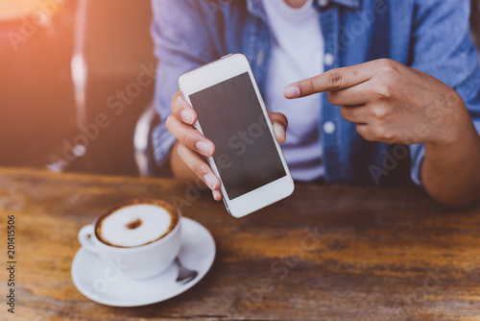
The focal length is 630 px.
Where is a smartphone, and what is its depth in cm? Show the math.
Position in the image: (238, 135)
Edges: (211, 63), (265, 206)
Size in the image = √((265 - 211)² + (206 - 63)²) = 153 px
Real size ≈ 13.8 cm
Depth = focal length × real size / size in the image = 630 × 13.8 / 153 = 56.8 cm
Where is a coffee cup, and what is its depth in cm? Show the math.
Position in the image: (135, 236)
Edges: (79, 240), (180, 234)
Size in the image = √((180 - 79)² + (240 - 234)²) = 101 px
Real size ≈ 9.3 cm
Depth = focal length × real size / size in the image = 630 × 9.3 / 101 = 58.0 cm
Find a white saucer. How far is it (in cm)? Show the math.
Position in the image: (147, 287)
Edges: (79, 290), (214, 253)
Size in the image = √((214 - 79)² + (290 - 253)²) = 140 px
Real size ≈ 13.3 cm
Depth = focal length × real size / size in the image = 630 × 13.3 / 140 = 59.9 cm
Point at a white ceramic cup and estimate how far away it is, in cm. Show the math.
Position in the image: (137, 254)
Edges: (80, 242), (179, 251)
Size in the image = √((179 - 80)² + (251 - 242)²) = 99 px
Real size ≈ 9.0 cm
Depth = focal length × real size / size in the image = 630 × 9.0 / 99 = 57.3 cm
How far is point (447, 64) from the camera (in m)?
0.770
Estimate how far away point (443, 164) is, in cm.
68.5
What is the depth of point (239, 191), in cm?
57.8
